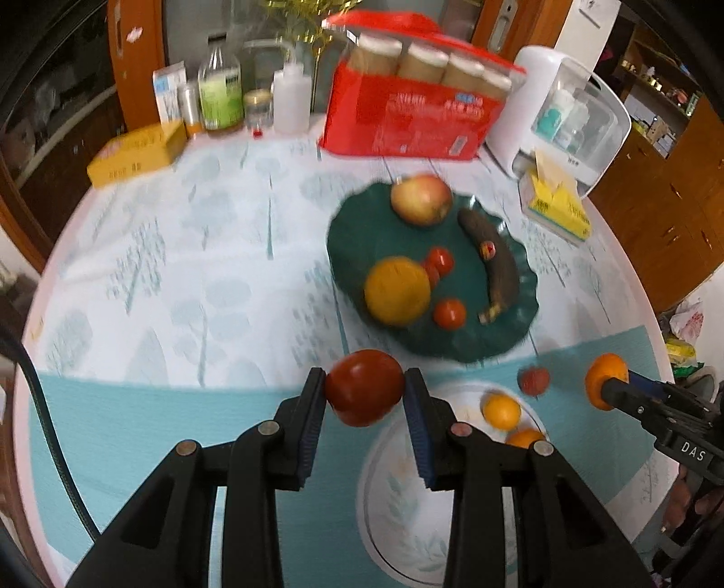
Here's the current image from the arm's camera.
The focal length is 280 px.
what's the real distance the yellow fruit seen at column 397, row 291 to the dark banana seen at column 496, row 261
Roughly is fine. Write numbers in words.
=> fourteen centimetres
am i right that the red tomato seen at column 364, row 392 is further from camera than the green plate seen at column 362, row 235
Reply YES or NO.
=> NO
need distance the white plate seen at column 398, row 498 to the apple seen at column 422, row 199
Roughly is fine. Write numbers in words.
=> twenty-eight centimetres
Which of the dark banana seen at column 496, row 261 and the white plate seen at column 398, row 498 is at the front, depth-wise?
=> the white plate
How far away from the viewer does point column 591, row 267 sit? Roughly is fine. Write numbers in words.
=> thirty-seven centimetres
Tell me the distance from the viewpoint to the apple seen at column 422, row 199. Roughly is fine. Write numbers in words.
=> twenty-seven centimetres
